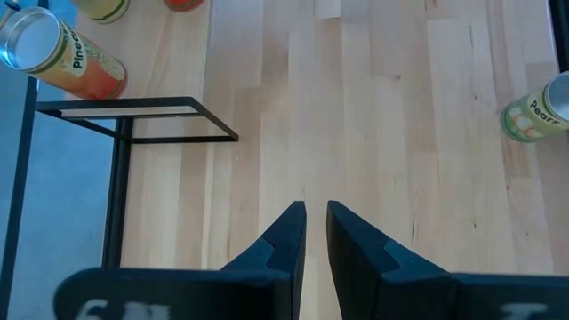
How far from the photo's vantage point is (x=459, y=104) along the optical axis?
45.4 cm

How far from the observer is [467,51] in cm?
46.6

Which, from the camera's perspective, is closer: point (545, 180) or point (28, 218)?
point (545, 180)

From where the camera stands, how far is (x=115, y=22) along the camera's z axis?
39.4 centimetres

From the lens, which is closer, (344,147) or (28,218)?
(344,147)

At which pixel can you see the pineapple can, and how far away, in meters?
(61, 58), 0.288 meters

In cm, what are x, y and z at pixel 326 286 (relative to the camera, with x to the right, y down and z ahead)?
(6.1, 18.8, 43.7)

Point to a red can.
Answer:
(182, 4)

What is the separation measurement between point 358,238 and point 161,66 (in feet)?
1.241

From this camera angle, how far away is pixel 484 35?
0.467m

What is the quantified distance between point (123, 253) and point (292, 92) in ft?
1.317

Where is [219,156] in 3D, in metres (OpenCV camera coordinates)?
(-0.117, -0.012, 0.496)

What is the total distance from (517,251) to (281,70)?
45.8cm

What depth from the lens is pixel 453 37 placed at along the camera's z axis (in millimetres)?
473

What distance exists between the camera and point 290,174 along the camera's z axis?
0.473 m

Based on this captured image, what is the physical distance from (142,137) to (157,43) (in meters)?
0.203

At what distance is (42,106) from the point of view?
349mm

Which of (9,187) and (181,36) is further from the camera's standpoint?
(9,187)

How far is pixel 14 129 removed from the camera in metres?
1.571
